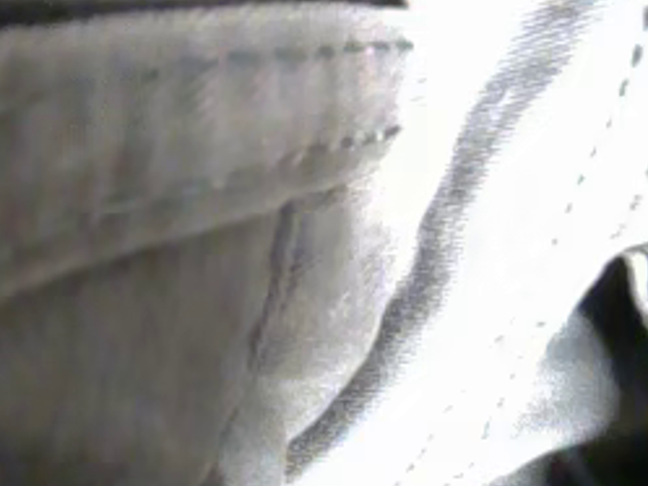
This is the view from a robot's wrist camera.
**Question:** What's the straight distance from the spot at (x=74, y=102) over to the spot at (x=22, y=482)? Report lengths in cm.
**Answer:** 3.7 cm.

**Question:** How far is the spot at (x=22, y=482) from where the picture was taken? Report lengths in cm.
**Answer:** 7.9 cm.

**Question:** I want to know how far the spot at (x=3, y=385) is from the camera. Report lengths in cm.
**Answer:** 7.8 cm.

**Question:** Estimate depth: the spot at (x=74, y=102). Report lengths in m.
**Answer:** 0.076 m.

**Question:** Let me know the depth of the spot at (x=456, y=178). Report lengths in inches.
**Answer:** 5.3 in.

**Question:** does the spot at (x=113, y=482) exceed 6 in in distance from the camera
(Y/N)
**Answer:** N.

